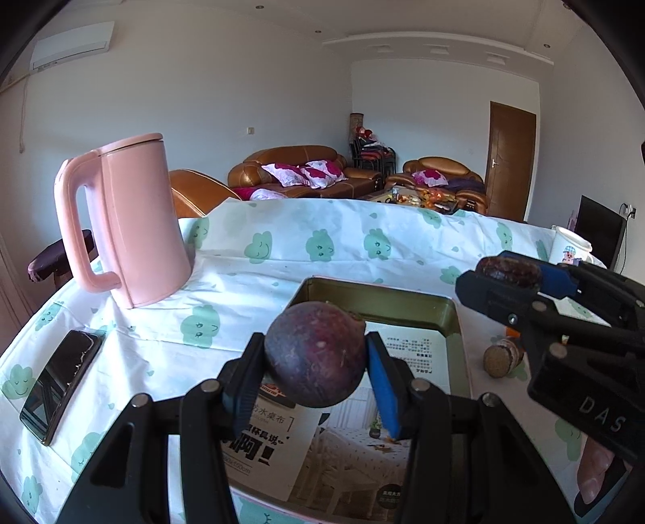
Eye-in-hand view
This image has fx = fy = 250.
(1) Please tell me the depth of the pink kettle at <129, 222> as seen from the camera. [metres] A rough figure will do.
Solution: 0.23 m.
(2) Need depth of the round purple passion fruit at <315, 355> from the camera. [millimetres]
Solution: 91 mm.
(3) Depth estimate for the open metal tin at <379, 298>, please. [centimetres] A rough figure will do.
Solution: 23 cm.
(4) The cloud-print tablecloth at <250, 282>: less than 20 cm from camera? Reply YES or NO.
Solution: NO.
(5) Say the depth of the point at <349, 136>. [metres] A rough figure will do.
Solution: 4.03 m.
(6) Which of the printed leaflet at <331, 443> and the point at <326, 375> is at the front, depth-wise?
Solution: The point at <326, 375>.
